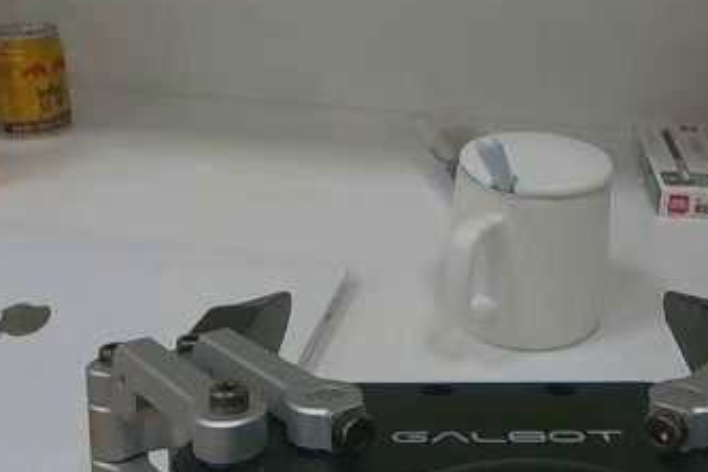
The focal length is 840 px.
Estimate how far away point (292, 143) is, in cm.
73.1
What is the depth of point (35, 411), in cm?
38.2
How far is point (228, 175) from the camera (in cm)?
66.4
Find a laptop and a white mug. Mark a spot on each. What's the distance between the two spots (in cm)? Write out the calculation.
Laptop: pixel (9, 317), depth ≈ 44.8 cm
White mug: pixel (526, 239), depth ≈ 43.3 cm
Gap in the image plane ≈ 28.0 cm
Depth gap = 44.8 - 43.3 = 1.5 cm
Distance = √(gap in the image plane² + depth gap²) = √(28.0² + 1.5²) = 28.0 cm
